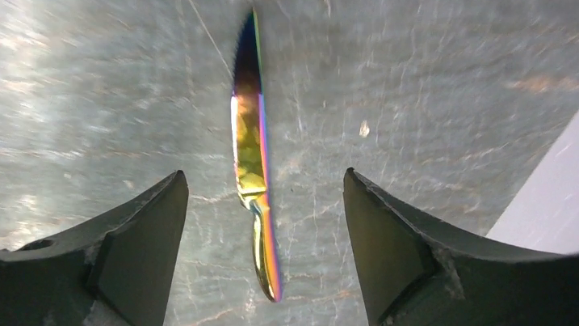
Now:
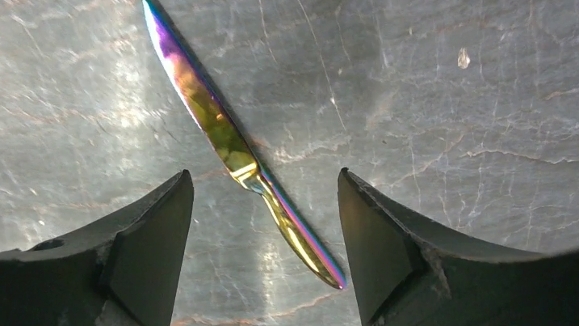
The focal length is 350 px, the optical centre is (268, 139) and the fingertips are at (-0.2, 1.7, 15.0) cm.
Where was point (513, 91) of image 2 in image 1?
[399, 156]
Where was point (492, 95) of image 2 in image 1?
[382, 158]
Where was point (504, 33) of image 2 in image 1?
[397, 112]
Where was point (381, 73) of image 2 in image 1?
[295, 135]
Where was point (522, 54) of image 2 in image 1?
[409, 129]
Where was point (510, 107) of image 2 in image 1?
[395, 168]
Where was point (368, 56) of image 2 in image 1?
[286, 120]
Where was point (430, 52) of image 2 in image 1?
[338, 122]
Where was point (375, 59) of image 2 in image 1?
[292, 123]
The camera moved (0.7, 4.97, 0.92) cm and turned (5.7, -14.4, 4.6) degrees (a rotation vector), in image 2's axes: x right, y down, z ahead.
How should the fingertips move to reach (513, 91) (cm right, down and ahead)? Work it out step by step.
Match in image 1: (399, 156)
Lens distortion: small
Corrected for the turn = (399, 156) rotated by (-5.7, 14.4, -4.6) degrees = (517, 180)
Parallax in y = 180 - 91 = 89 px
Pixels from centre = 180 - 139 = 41 px
Depth = (focal length * move down - pixels from centre * move ahead) / parallax = (350 * 4.97 - 41 * 0.92) / 89 = (1739.5 - 37.72) / 89 = 1701.78 / 89 = 19.1 cm
Right of the camera ≈ 13.5 cm
Down from the camera ≈ -2.7 cm
From the fingertips = (right, down, depth) - fingertips = (13.5, -2.7, 19.1) - (-0.2, 1.7, 15.0) = (13.7, -4.4, 4.1) cm
Would closing now pinch that exact spot? no
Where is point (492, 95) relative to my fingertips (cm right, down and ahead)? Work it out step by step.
Match in image 1: (382, 158)
Lens distortion: small
Corrected for the turn = (382, 158) rotated by (-5.7, 14.4, -4.6) degrees = (495, 184)
Parallax in y = 184 - 95 = 89 px
Pixels from centre = 184 - 139 = 45 px
Depth = (focal length * move down - pixels from centre * move ahead) / parallax = (350 * 4.97 - 45 * 0.92) / 89 = (1739.5 - 41.4) / 89 = 1698.1 / 89 = 19.1 cm
Right of the camera = (x - centre x) * depth / focal length = (492 - 268) * 19.1 / 350 = 12.2 cm
Down from the camera = (y - centre y) * depth / focal length = (95 - 139) * 19.1 / 350 = -2.4 cm
From the fingertips = (right, down, depth) - fingertips = (12.2, -2.4, 19.1) - (-0.2, 1.7, 15.0) = (12.4, -4.1, 4.1) cm
Would closing now pinch that exact spot? no
